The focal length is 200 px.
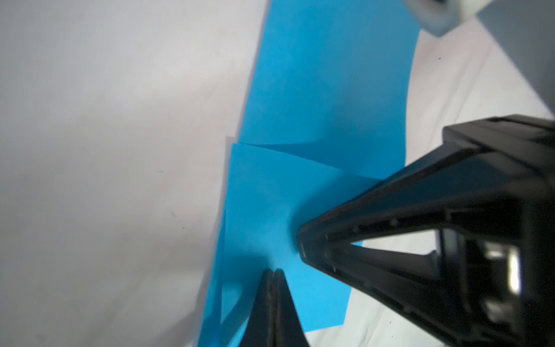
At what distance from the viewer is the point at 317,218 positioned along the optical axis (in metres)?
0.102

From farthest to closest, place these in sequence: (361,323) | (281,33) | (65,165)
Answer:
(361,323) → (281,33) → (65,165)

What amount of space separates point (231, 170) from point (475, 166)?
0.085 m

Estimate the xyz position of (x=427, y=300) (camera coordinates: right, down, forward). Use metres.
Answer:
(0.059, 0.047, 0.082)

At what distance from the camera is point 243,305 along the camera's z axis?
0.320ft

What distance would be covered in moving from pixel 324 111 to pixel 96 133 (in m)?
0.091

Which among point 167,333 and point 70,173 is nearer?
point 70,173

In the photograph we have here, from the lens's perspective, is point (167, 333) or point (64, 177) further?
point (167, 333)

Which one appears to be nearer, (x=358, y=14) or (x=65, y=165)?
(x=65, y=165)

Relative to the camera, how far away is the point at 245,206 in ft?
0.296

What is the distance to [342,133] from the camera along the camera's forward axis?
109 mm

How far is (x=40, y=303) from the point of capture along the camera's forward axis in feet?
0.203

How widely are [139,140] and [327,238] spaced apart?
0.084m

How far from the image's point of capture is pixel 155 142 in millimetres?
69

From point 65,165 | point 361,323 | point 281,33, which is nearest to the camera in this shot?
point 65,165

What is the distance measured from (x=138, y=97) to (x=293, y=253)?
0.305 feet

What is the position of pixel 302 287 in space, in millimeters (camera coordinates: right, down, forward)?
(14, 60, 115)

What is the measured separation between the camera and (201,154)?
0.252 feet

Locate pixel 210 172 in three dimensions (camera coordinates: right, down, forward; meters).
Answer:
(-0.027, 0.000, 0.080)

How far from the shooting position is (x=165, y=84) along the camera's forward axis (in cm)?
6.7

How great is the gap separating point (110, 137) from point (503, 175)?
115 mm

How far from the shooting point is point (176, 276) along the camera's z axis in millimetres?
81
